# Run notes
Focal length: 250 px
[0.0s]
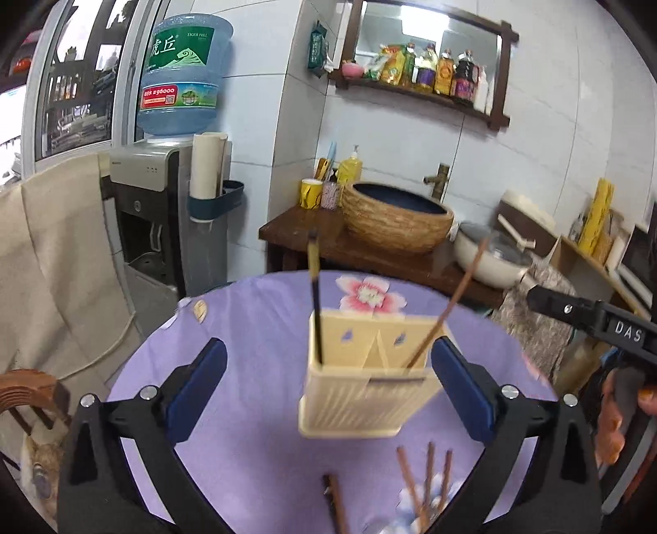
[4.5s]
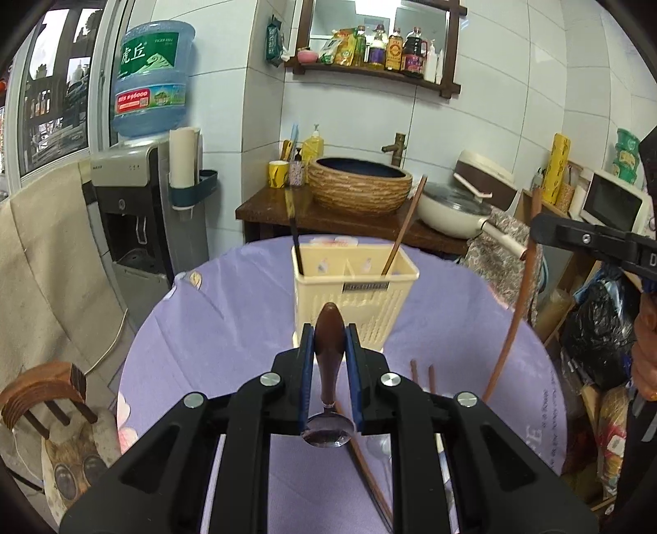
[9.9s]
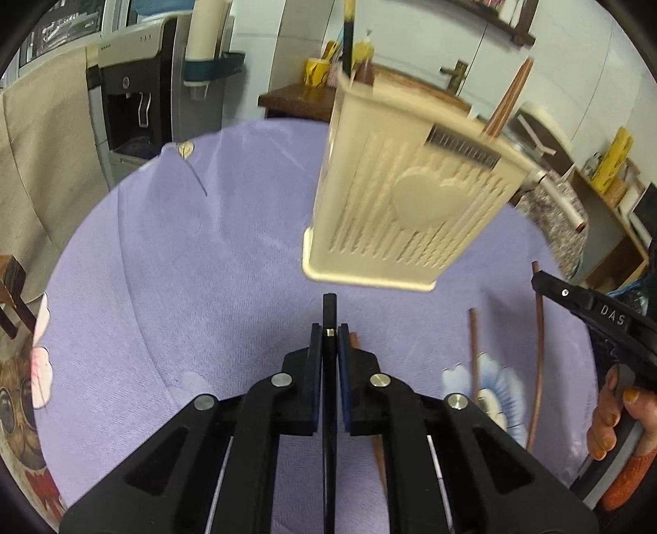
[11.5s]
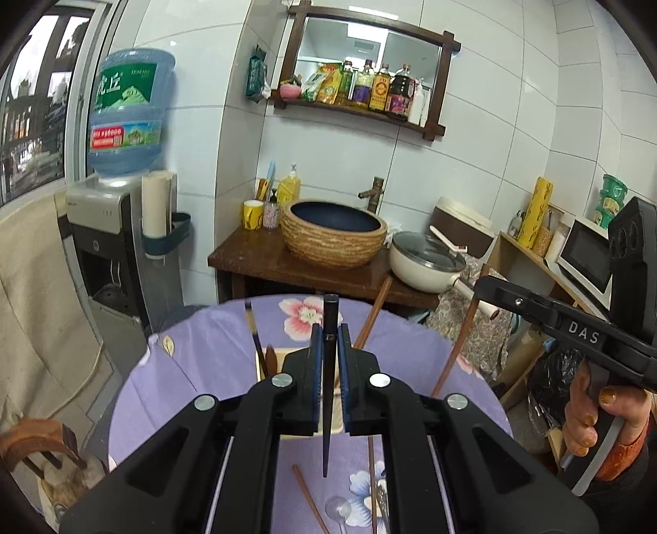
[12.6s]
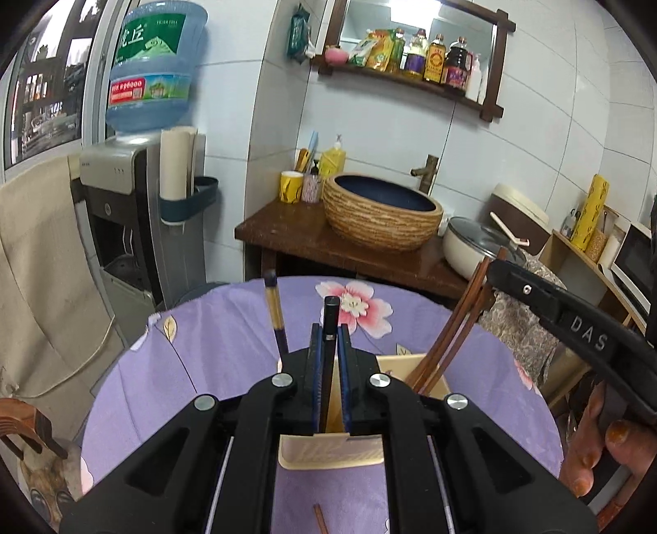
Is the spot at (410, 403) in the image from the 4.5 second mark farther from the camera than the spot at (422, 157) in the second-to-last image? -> nope
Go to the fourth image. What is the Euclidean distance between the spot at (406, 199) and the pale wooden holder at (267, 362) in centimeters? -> 102.0
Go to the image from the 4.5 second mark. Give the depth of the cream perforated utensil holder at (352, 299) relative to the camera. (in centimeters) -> 28.1
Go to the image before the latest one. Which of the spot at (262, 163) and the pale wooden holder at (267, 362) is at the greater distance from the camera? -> spot at (262, 163)
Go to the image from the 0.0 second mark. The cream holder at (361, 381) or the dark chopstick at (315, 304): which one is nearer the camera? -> cream holder
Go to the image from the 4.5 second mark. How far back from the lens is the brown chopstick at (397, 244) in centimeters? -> 32.5
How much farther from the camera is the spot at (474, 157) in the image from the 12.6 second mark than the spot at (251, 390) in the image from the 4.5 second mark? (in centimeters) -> 76.7
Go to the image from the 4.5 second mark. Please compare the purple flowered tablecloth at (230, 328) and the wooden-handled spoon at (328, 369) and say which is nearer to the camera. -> wooden-handled spoon
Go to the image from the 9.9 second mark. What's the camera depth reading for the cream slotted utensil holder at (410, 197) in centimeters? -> 14.8
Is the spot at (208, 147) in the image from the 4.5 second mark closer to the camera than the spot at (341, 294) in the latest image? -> nope
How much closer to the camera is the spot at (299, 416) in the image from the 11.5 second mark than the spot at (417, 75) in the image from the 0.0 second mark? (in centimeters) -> 65.2
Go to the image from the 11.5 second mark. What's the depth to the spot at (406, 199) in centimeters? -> 110.8
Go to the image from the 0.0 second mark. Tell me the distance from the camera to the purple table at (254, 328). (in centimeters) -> 39.6
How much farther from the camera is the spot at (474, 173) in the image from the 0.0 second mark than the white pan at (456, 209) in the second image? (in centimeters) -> 20.4
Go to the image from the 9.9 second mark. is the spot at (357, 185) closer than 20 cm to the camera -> yep
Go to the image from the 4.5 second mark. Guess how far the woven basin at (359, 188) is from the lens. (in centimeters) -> 74.0
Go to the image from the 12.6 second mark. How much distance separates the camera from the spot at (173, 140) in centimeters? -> 42.3
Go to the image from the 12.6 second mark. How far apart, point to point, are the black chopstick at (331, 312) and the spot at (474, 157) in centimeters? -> 104.4
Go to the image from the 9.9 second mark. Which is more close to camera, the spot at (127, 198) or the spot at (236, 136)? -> spot at (127, 198)
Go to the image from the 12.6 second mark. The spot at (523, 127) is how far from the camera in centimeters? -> 70.2
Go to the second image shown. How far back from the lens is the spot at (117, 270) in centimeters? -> 70.8
